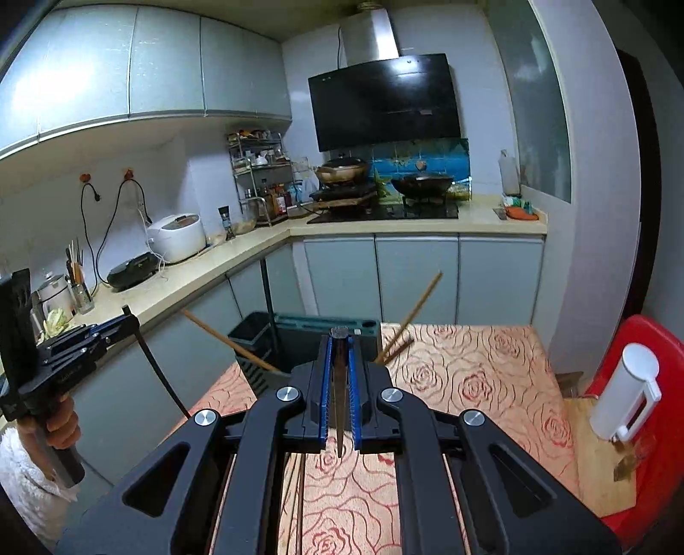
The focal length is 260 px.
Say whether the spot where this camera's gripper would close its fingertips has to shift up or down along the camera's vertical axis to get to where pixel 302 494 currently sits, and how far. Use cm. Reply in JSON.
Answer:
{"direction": "down", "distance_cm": 24.4}

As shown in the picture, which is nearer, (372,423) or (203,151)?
(372,423)

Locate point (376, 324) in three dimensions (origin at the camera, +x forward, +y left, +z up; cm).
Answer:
(32.6, -4.6, -5.5)

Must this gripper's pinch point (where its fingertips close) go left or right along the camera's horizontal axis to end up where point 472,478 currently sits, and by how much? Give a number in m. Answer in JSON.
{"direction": "right", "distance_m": 0.031}

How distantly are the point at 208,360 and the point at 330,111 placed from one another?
1454 millimetres

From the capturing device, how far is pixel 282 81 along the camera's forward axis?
140.3 cm

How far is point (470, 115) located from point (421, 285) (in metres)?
1.031

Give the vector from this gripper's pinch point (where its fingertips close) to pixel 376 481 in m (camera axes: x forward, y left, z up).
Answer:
(0.137, -0.047, -0.225)

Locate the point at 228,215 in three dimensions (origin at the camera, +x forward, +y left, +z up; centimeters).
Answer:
(127.4, 58.4, 34.3)

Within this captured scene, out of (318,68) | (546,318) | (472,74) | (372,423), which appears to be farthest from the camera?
(318,68)

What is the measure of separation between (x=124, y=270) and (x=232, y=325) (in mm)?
555

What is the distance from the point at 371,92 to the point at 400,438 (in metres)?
1.589

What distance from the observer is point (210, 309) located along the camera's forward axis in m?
0.873

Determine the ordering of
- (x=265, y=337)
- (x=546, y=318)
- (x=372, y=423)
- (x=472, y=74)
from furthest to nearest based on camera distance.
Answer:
(x=472, y=74) > (x=546, y=318) > (x=265, y=337) > (x=372, y=423)

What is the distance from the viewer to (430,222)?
1.017 metres

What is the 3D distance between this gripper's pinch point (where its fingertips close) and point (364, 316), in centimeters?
122.4

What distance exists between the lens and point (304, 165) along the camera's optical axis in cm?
168.3

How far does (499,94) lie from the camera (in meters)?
1.003

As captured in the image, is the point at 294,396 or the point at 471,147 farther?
the point at 471,147

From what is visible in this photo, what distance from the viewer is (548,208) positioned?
30.14 inches

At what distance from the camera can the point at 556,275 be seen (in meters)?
0.710

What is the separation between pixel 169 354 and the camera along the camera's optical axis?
70.1 cm

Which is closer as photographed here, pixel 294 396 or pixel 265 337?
pixel 294 396

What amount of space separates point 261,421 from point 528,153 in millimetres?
1457

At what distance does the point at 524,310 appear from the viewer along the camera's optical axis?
38.29 inches

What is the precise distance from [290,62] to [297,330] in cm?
191.5

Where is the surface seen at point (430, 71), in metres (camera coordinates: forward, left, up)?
(1.022, -0.486, 1.122)
